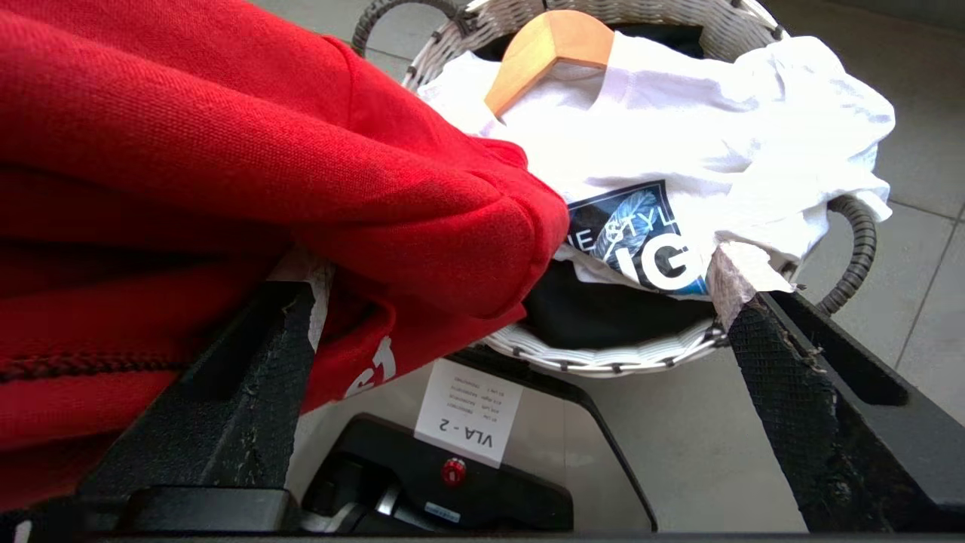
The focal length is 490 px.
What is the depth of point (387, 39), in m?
0.813
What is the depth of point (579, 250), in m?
0.425
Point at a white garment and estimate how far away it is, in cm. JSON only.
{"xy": [695, 153], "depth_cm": 39.5}
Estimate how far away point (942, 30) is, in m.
0.678
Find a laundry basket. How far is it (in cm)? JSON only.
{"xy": [739, 23], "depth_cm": 41.1}
